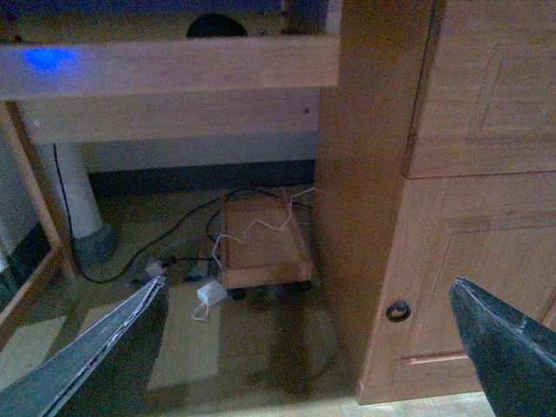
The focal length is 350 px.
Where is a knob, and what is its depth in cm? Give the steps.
Position in the image: (399, 312)
Endpoints: (389, 321), (407, 304)
Size in pixels = √((407 − 389)² + (321 − 304)²) = 25 px
Physical size ≈ 4.2 cm
Distance from the camera = focal length × physical size ÷ size in pixels = 350 × 4.2 ÷ 25 = 58.8 cm
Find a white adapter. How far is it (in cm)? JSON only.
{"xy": [209, 294], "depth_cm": 97.8}
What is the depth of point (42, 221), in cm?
92.3
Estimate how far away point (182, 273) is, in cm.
108.0
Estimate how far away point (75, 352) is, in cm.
7.0
